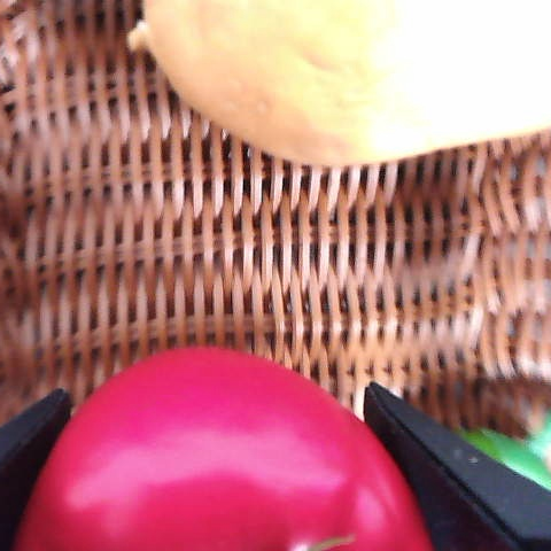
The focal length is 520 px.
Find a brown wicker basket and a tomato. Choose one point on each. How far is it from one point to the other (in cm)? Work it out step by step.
Brown wicker basket: at (54, 226), depth ≈ 14.5 cm
Tomato: at (207, 448), depth ≈ 7.9 cm
Offset across the image ≈ 5.9 cm
Depth offset = 14.5 - 7.9 = 6.6 cm
Total distance = √(offset across the image² + depth offset²) = √(5.9² + 6.6²) = 8.9 cm
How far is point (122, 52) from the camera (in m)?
0.139
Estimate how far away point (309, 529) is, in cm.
7.4
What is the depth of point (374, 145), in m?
0.099
